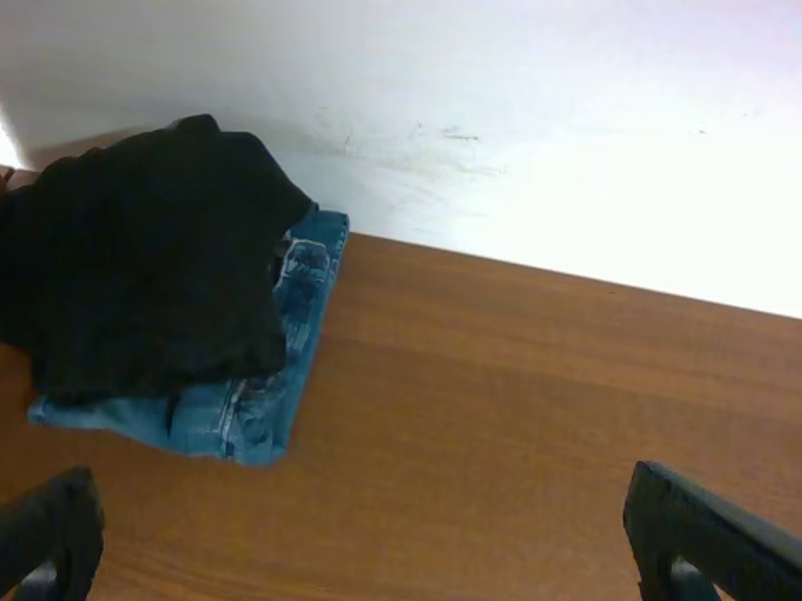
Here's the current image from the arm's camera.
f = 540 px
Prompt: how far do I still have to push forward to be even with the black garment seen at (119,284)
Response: ~326 mm

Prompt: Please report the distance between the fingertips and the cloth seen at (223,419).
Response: ~391 mm

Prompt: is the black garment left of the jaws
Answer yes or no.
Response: yes

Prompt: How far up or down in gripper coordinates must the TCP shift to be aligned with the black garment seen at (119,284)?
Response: 107 mm down

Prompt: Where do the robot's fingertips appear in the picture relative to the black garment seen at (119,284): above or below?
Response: below

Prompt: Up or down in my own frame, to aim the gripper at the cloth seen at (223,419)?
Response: down

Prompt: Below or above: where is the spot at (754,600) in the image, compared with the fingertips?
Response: below

